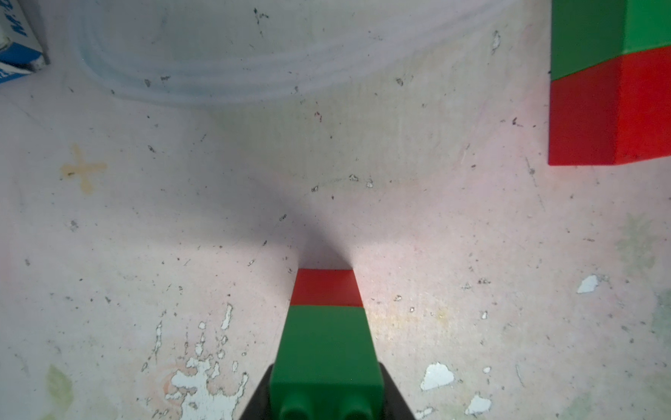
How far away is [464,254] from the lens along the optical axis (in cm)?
14.3

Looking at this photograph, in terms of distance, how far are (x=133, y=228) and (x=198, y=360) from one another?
8.2 centimetres

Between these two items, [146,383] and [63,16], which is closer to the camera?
[63,16]

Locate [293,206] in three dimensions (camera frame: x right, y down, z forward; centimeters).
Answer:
(-2.3, -0.1, 13.5)

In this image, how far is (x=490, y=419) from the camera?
163 mm

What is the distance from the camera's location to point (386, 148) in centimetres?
13.1

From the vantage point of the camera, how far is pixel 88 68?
4.70 inches

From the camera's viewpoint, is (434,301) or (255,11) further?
(434,301)

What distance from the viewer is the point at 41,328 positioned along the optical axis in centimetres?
14.1

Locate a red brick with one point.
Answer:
(326, 288)

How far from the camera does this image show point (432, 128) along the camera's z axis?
5.16 inches

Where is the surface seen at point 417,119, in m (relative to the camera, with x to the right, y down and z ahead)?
(0.040, -0.041, 0.130)

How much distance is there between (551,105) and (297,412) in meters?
0.165

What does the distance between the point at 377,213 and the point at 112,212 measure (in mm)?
142

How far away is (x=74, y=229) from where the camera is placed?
132 mm

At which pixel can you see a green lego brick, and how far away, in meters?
(326,352), 0.076 meters

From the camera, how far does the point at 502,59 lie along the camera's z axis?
12.7cm

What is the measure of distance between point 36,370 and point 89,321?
0.052 meters
